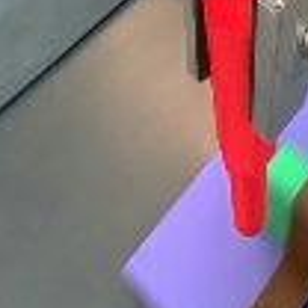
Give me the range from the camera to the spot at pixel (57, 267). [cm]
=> approx. 45.6 centimetres
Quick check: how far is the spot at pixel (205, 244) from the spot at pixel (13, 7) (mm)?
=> approx. 323 millimetres
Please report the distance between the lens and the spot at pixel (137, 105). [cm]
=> approx. 53.4 centimetres
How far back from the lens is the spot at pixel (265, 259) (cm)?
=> approx. 37.4 centimetres
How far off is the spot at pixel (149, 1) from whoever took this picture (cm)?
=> approx. 60.8 centimetres
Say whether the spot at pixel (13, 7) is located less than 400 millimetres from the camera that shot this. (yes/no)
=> no
